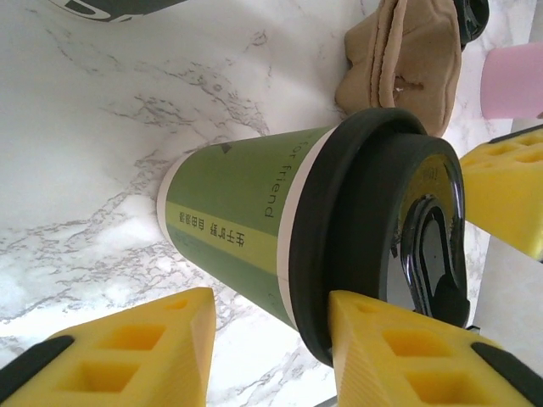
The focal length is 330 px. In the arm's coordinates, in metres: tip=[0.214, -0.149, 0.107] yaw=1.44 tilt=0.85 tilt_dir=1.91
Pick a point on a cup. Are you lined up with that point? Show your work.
Cup: pixel (255, 209)
Where the gripper would land, going straight down: (273, 305)
Offset right in the picture ≈ 0.005 m (as if seen from straight overhead; perspective puts the point's pixel left of the landing spot)
Offset up in the picture ≈ 0.026 m
Picture right, in the arm's axes = (cos(yaw), sin(yaw)) = (cos(1.44), sin(1.44)) = (0.130, 0.991)
Picture up, in the arm's axes = (-sin(yaw), cos(yaw)) = (-0.991, 0.130)
Move = offset right × picture right + offset up × picture up = 0.005 × (0.130, 0.991) + 0.026 × (-0.991, 0.130) = (-0.025, 0.008) m
New position = tip + move = (0.214, -0.149) + (-0.025, 0.008) = (0.189, -0.141) m
Distance to move = √((-0.025)² + 0.008²) = 0.026 m
Lined up (within 0.02 m)? 0.026 ≥ 0.02, so no
